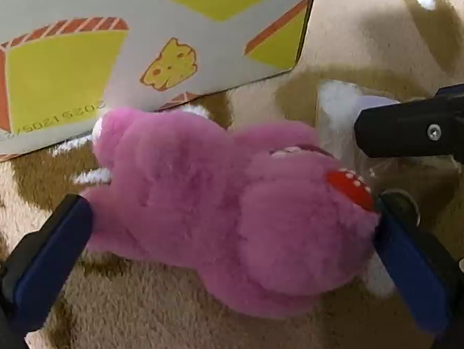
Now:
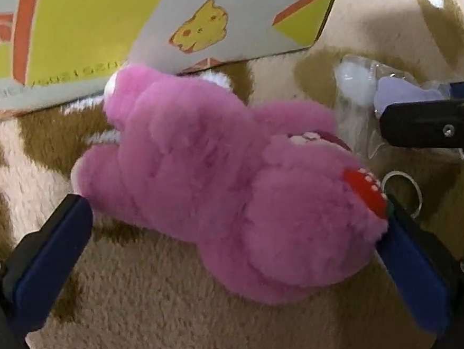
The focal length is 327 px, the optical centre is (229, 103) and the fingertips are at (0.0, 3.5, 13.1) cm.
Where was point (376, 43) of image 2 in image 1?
[365, 56]
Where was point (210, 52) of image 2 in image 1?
[185, 86]
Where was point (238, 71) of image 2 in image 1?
[217, 102]
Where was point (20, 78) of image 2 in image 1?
[6, 126]
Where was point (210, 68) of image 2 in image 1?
[188, 102]
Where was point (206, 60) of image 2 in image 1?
[183, 95]
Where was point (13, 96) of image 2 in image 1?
[2, 142]
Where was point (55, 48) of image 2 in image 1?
[32, 98]
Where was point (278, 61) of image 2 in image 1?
[258, 87]
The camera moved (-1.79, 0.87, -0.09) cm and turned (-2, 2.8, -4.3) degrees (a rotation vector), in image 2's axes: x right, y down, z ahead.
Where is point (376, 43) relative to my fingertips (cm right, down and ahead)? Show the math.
Same point in image 1: (365, 56)
Lens distortion: too large to triangulate
Estimated depth ≈ 17.9 cm
Right of the camera ≈ 8.8 cm
Down from the camera ≈ -3.6 cm
Offset = (right, down, depth) − fingertips = (8.8, -3.6, 17.9) − (0.0, 3.5, 13.1) = (8.8, -7.1, 4.8) cm
Between the fingers? no
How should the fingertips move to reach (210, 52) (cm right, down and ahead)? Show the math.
Same point in image 1: (185, 86)
Lens distortion: small
Corrected for the turn = (185, 86) rotated by (2, -2.8, 4.3) degrees = (170, 70)
Shift in x = 170 − 210 = -40 px
Pixels from centre = 170 − 229 = -59 px
Depth = (focal length × move right − pixels from centre × move ahead) / shift = (327 × (-1.79) − (-59) × (-0.09)) / (-40) = (-585.33 − 5.31) / (-40) = -590.64 / (-40) = 14.8 cm
Right of the camera = (x − centre x) × depth / focal length = (210 − 229) × 14.8 / 327 = -0.9 cm
Down from the camera = (y − centre y) × depth / focal length = (52 − 103) × 14.8 / 327 = -2.3 cm
Offset = (right, down, depth) − fingertips = (-0.9, -2.3, 14.8) − (0.0, 3.5, 13.1) = (-0.9, -5.8, 1.7) cm
Between the fingers? no
